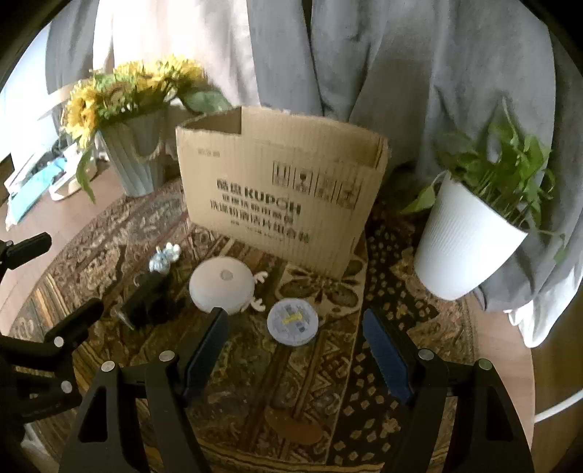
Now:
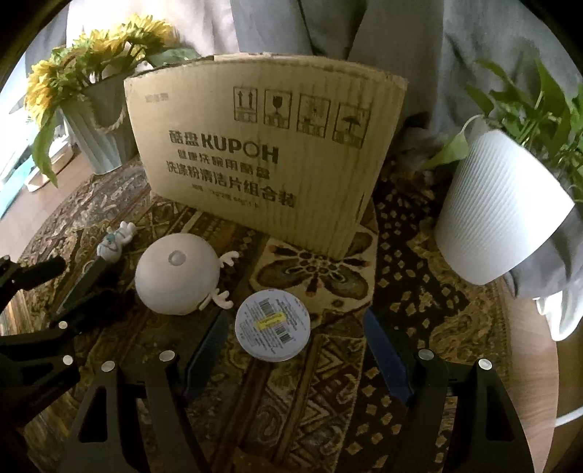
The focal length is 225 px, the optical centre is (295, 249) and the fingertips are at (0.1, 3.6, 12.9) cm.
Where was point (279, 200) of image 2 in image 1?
[298, 238]
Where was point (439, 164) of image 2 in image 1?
[413, 211]
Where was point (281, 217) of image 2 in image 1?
[298, 249]
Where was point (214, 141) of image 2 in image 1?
[254, 194]
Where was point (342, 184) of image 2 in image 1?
[341, 231]
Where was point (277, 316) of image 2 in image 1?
[297, 315]
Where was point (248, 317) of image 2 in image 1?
[277, 316]
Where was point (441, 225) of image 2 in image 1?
[419, 253]
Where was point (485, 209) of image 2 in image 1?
[449, 242]
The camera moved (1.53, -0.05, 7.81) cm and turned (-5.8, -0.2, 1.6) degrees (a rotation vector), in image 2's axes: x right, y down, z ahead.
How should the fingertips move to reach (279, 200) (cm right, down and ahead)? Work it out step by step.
Match in image 1: (298, 238)
Lens distortion: small
Corrected for the turn = (298, 238) rotated by (5.8, 0.2, -1.6) degrees = (298, 215)
Parallax in x = 298 - 279 = 19 px
Pixels from centre = 298 - 295 = 3 px
Depth = (focal length × move right - pixels from centre × move ahead) / parallax = (225 × 1.53 - 3 × 7.81) / 19 = (344.25 - 23.43) / 19 = 320.82 / 19 = 16.9 cm
Right of the camera = (x - centre x) × depth / focal length = (279 - 295) × 16.9 / 225 = -1.2 cm
Down from the camera = (y - centre y) × depth / focal length = (200 - 249) × 16.9 / 225 = -3.7 cm
From the fingertips = (right, down, depth) - fingertips = (-1.2, -3.7, 16.9) - (0.1, 3.6, 12.9) = (-1.3, -7.3, 4.0) cm
Would the fingertips close on that exact spot? no
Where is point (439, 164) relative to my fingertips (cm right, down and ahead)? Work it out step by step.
Match in image 1: (413, 211)
Lens distortion: too large to triangulate
Depth by eye ≈ 14.6 cm
Right of the camera ≈ 11.8 cm
Down from the camera ≈ -7.0 cm
From the fingertips = (right, down, depth) - fingertips = (11.8, -7.0, 14.6) - (0.1, 3.6, 12.9) = (11.7, -10.6, 1.7) cm
Would the fingertips close on that exact spot? no
